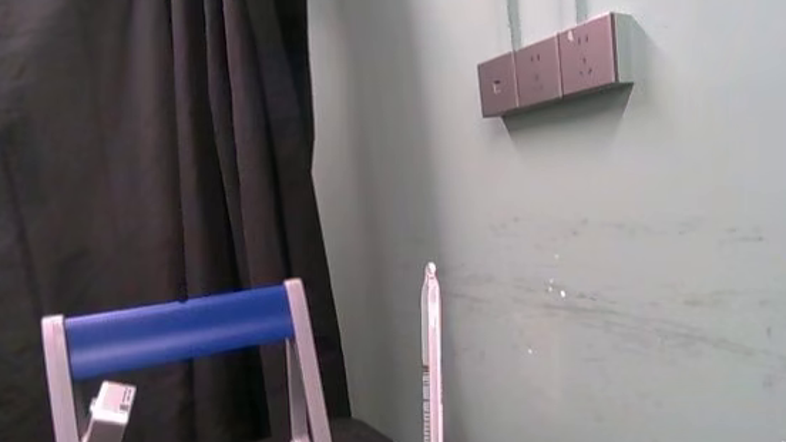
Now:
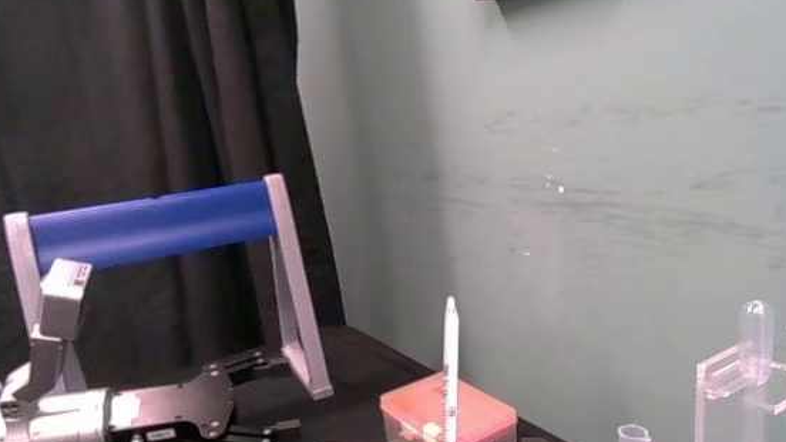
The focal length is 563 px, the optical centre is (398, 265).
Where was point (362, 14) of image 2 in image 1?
[375, 117]
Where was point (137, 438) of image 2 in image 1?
out of view
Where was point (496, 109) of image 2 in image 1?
[501, 214]
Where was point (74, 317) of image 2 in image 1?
[119, 440]
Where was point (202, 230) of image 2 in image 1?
[225, 333]
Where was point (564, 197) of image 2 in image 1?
[565, 301]
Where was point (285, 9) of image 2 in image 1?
[304, 111]
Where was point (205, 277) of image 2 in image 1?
[215, 361]
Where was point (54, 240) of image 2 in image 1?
[86, 342]
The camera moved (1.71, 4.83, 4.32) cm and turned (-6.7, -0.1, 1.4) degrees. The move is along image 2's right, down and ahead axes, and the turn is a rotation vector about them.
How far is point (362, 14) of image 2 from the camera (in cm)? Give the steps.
In image 1: (375, 117)
Lens distortion: small
Corrected for the turn = (375, 117) rotated by (6.7, 0.1, -1.4) degrees = (371, 45)
Disparity in y = 45 - 14 = 31 px
Pixels from centre = 45 - 265 = -220 px
Depth = (focal length * move down - pixels from centre * move ahead) / disparity = (563 * 4.83 - (-220) * 4.32) / 31 = (2719.29 - (-950.4)) / 31 = 3669.69 / 31 = 118.4 cm
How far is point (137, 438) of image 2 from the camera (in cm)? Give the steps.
In image 1: out of view, so can't triangulate
Estimated depth ≈ 44.4 cm
